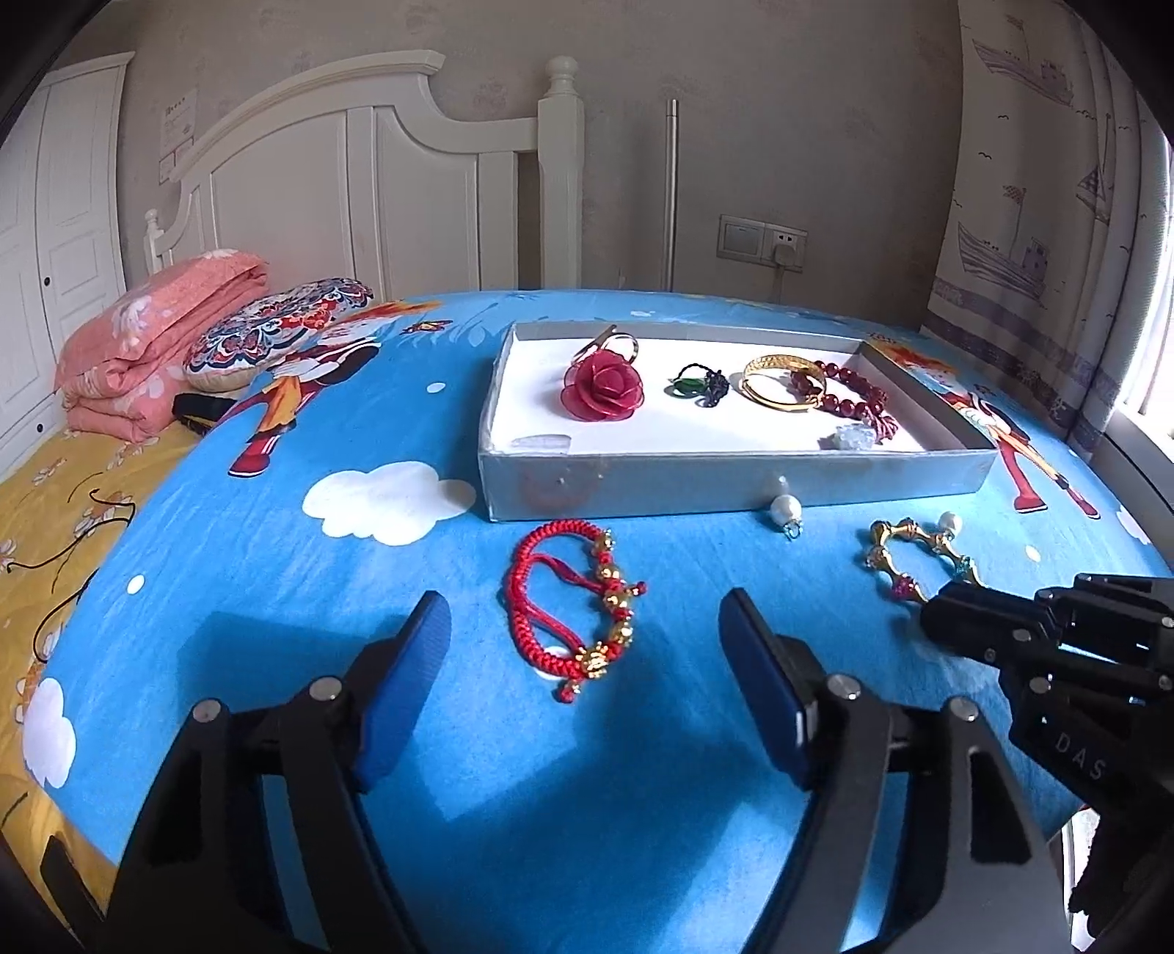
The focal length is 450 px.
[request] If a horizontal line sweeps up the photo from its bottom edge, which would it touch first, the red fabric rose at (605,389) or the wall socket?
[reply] The red fabric rose.
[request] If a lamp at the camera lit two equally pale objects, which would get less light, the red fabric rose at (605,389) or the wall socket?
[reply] The wall socket.
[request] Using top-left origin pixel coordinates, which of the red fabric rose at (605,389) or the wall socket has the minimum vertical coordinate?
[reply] The wall socket.
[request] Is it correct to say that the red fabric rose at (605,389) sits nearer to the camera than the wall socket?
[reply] Yes.
